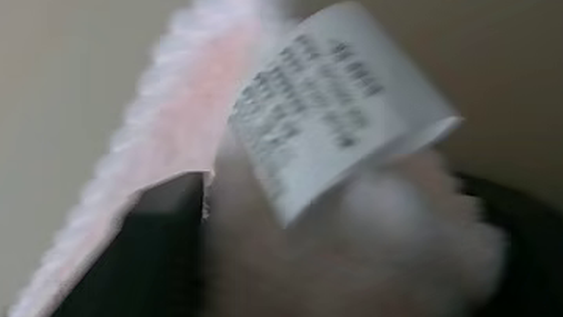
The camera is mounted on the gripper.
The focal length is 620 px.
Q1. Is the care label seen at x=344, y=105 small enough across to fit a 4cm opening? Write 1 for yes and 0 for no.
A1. 1

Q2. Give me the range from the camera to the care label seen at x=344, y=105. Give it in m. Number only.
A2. 0.073

